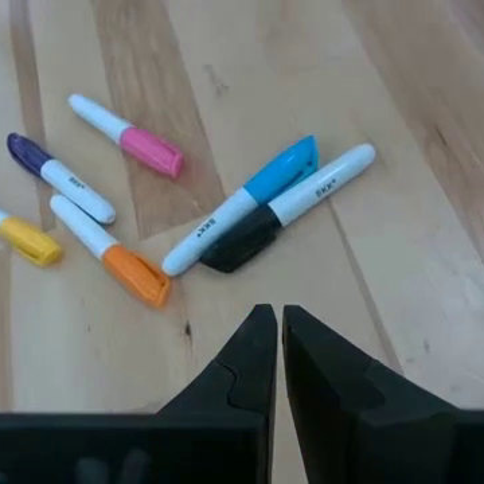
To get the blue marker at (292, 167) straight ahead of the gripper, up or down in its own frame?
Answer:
You'd move up.
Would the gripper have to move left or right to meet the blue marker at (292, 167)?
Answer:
Right, that's it.
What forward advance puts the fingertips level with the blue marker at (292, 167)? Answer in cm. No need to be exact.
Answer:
9 cm.
